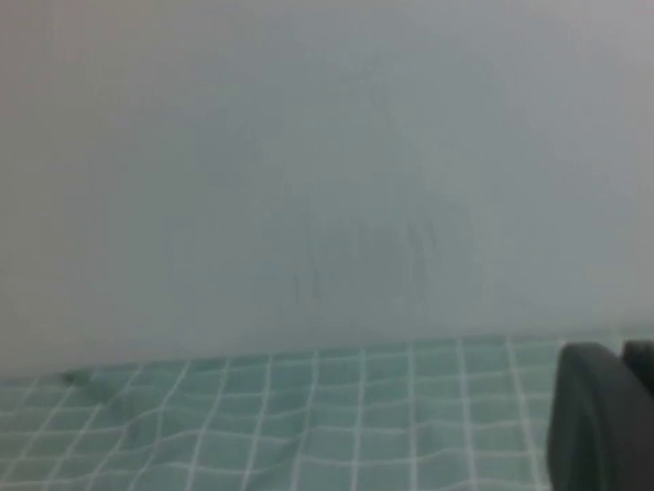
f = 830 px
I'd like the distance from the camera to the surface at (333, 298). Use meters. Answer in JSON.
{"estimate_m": 0.833}

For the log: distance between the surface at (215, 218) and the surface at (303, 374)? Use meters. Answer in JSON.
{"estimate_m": 0.176}

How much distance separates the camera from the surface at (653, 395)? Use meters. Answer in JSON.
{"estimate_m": 0.090}

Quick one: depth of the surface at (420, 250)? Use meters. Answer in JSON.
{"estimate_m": 0.797}

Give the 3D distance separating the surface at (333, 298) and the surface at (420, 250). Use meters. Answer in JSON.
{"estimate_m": 0.102}

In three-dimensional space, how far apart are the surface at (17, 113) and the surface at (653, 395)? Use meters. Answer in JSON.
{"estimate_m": 0.782}

